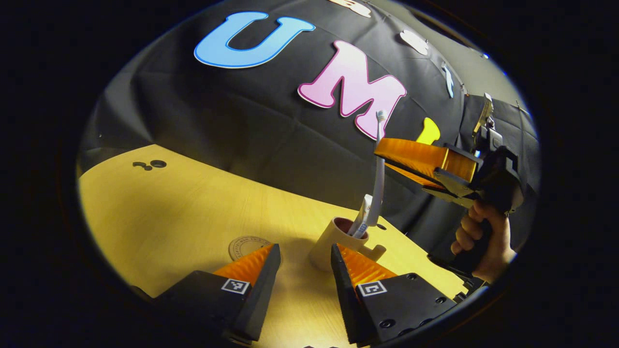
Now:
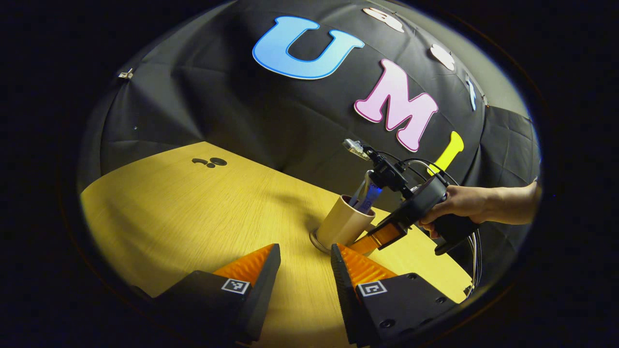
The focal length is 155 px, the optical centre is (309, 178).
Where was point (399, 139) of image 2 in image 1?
[358, 126]
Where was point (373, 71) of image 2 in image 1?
[323, 53]
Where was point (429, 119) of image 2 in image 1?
[395, 104]
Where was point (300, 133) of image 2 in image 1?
[239, 127]
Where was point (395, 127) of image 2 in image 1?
[353, 113]
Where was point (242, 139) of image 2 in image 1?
[185, 139]
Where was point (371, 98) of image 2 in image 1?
[319, 81]
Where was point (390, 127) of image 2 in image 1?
[345, 113]
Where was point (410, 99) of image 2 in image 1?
[370, 81]
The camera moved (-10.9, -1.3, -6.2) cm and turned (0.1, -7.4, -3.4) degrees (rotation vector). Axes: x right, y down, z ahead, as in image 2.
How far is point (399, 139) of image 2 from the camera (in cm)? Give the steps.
Match in image 1: (358, 126)
Lens distortion: too large to triangulate
Depth ≈ 49.8 cm
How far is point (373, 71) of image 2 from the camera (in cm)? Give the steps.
Match in image 1: (323, 53)
Lens distortion: too large to triangulate
Depth ≈ 37.0 cm
